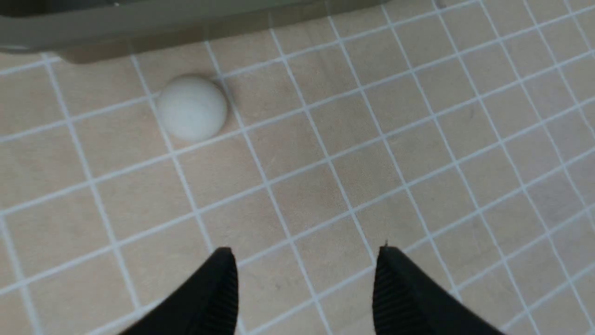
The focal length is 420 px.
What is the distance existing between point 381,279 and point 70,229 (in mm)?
198

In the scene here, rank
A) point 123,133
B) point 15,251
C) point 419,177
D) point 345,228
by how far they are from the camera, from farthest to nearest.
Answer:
point 419,177 > point 345,228 > point 123,133 > point 15,251

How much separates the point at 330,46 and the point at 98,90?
0.539 ft

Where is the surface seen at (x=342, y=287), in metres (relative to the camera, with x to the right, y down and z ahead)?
(0.028, 0.075, 0.276)

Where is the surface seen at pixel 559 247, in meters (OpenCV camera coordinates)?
(0.208, 0.060, 0.338)

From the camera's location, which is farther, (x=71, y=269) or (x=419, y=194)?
(x=419, y=194)

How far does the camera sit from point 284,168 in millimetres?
284

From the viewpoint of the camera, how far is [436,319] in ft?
0.26

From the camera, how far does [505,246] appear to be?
0.32 meters

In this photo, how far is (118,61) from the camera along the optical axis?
26.7cm

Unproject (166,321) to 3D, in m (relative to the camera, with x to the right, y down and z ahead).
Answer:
(-0.025, 0.028, 0.078)

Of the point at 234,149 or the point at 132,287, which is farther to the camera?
the point at 234,149

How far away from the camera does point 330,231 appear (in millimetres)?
283

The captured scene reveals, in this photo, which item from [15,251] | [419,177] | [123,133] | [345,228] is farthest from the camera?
[419,177]

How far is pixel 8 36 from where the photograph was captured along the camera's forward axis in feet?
0.55

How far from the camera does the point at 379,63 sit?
328mm

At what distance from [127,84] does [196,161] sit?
6.5 centimetres

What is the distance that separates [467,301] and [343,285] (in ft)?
0.32

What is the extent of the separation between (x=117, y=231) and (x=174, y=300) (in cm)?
17.7

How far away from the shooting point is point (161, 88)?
272 millimetres

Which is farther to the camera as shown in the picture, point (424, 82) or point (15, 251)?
point (424, 82)

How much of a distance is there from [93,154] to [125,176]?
2.2cm

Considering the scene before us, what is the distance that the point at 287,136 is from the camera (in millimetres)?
290
